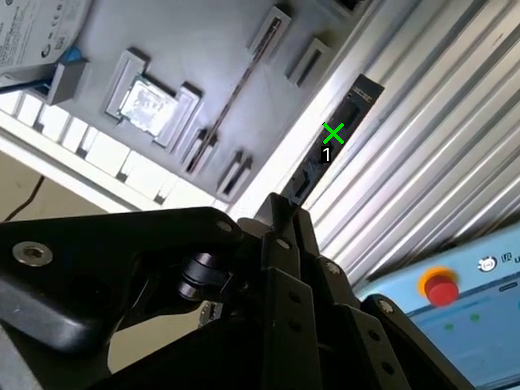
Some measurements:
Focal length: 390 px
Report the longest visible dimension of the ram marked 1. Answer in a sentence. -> The longest measurement of the ram marked 1 is around 5.2 centimeters.
